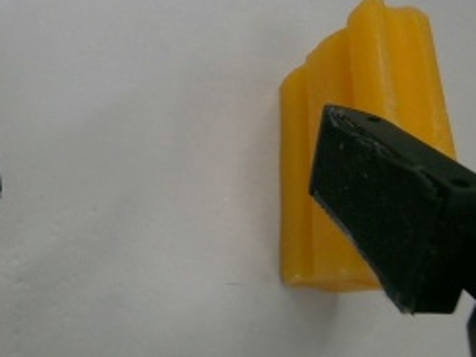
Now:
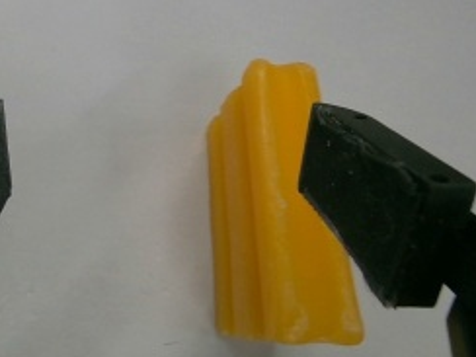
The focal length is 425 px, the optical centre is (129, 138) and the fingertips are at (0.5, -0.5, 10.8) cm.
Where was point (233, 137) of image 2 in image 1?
[327, 81]
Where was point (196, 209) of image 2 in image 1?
[266, 158]
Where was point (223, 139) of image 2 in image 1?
[307, 88]
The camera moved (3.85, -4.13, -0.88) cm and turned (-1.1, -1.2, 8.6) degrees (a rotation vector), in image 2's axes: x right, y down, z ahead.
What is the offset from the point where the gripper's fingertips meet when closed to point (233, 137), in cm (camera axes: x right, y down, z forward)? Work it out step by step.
In image 1: (327, 81)
Lens distortion: small
With the camera's turn undone = (327, 81) rotated by (1.1, 1.2, -8.6) degrees = (327, 42)
Shift in y = 42 − 137 = -95 px
Pixels from centre = 42 − 138 = -96 px
Depth = (focal length × move down − pixels from centre × move ahead) ÷ shift = (425 × (-4.13) − (-96) × (-0.88)) ÷ (-95) = (-1755.25 − 84.48) ÷ (-95) = -1839.73 ÷ (-95) = 19.4 cm
Right of the camera = (x − centre x) × depth ÷ focal length = (233 − 129) × 19.4 ÷ 425 = 4.7 cm
Down from the camera = (y − centre y) × depth ÷ focal length = (137 − 138) × 19.4 ÷ 425 = 0.0 cm
From the fingertips = (right, down, depth) − fingertips = (4.7, 0.0, 19.4) − (0.5, -0.5, 10.8) = (4.2, 0.5, 8.6) cm
Between the fingers? no
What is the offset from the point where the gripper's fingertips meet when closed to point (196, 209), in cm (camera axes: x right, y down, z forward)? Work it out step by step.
In image 1: (266, 158)
Lens distortion: small
With the camera's turn undone = (266, 158) rotated by (1.1, 1.2, -8.6) degrees = (277, 128)
Shift in x = 277 − 196 = 81 px
Pixels from centre = 277 − 129 = 148 px
Depth = (focal length × move right − pixels from centre × move ahead) ÷ shift = (425 × 3.85 − 148 × (-0.88)) ÷ 81 = (1636.25 − (-130.24)) ÷ 81 = 1766.49 ÷ 81 = 21.8 cm
Right of the camera = (x − centre x) × depth ÷ focal length = (196 − 129) × 21.8 ÷ 425 = 3.4 cm
Down from the camera = (y − centre y) × depth ÷ focal length = (209 − 138) × 21.8 ÷ 425 = 3.6 cm
From the fingertips = (right, down, depth) − fingertips = (3.4, 3.6, 21.8) − (0.5, -0.5, 10.8) = (2.9, 4.1, 11.0) cm
Between the fingers? no
